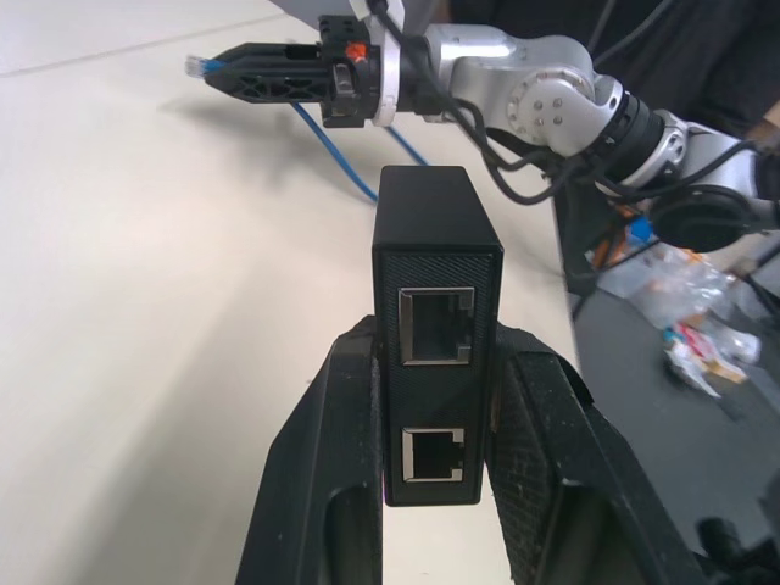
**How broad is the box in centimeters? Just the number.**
1.9

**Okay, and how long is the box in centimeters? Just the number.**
6.9

